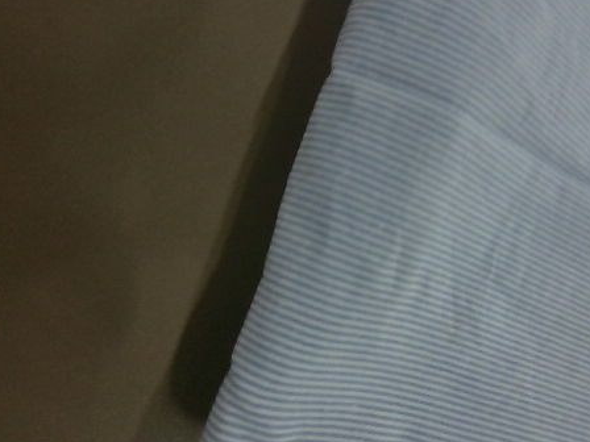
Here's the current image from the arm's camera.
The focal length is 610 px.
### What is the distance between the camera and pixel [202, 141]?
Estimated at 18.5 cm.

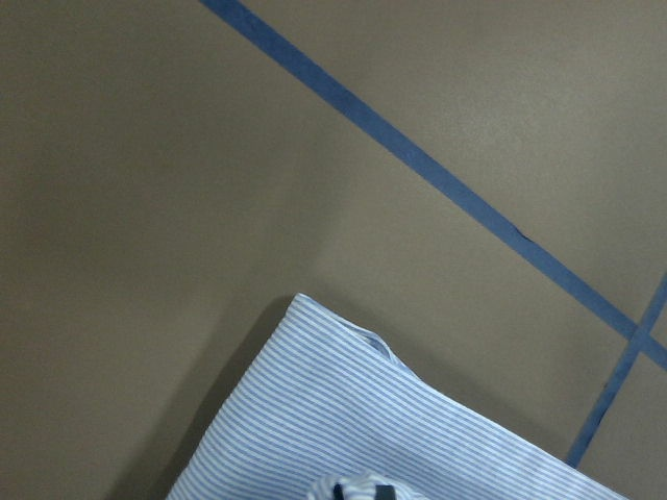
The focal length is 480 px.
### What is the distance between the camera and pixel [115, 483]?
Estimated at 18.7 cm.

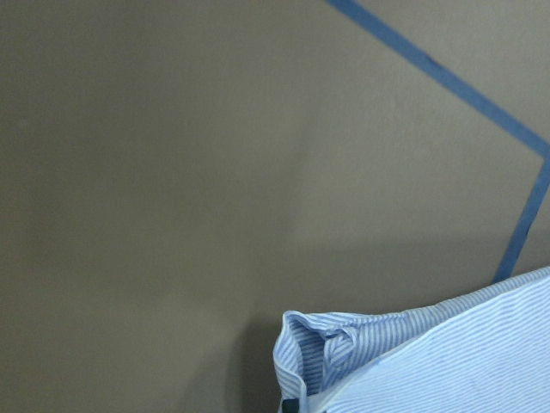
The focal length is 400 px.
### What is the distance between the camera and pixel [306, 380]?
Estimated at 19.5 cm.

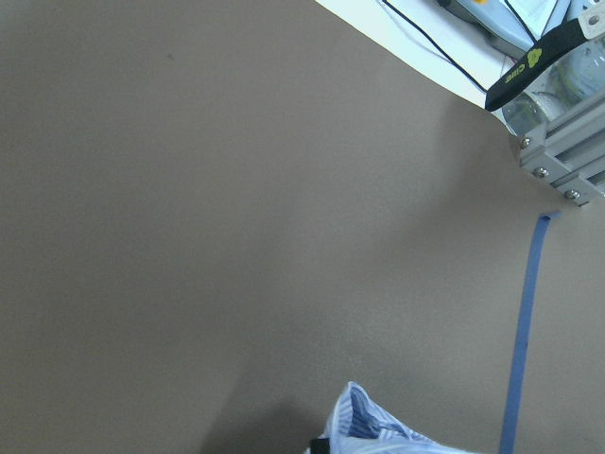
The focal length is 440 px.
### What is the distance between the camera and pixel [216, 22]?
Estimated at 28.1 cm.

